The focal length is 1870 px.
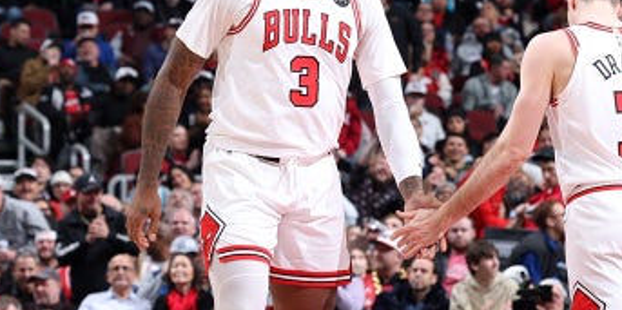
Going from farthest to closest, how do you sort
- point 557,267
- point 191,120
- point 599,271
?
point 191,120
point 557,267
point 599,271

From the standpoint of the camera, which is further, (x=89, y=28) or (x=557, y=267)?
(x=89, y=28)

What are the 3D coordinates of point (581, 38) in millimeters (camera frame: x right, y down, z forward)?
(1018, -437, 7065)

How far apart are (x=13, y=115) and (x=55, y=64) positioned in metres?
0.91

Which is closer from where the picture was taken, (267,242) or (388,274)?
(267,242)

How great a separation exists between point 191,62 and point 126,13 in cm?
1524

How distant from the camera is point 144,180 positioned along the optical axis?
7.29m

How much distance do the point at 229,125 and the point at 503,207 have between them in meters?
9.76

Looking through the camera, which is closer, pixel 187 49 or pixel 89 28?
pixel 187 49

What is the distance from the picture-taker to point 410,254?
7234 mm

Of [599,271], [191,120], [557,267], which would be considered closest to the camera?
[599,271]

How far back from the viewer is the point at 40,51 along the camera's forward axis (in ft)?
68.1

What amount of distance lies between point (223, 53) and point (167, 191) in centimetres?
1007

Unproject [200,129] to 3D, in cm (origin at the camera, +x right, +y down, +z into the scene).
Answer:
(-111, -26, 1886)

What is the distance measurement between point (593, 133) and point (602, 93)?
0.16m

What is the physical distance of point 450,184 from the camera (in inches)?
651

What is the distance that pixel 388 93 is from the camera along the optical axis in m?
7.54

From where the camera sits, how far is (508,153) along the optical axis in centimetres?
704

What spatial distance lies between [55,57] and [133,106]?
59.6 inches

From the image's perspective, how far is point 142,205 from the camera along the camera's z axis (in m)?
7.24

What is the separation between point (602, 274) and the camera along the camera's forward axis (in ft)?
22.6

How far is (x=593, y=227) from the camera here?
692 cm

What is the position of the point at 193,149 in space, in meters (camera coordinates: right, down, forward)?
(-1.17, -0.05, 18.64)
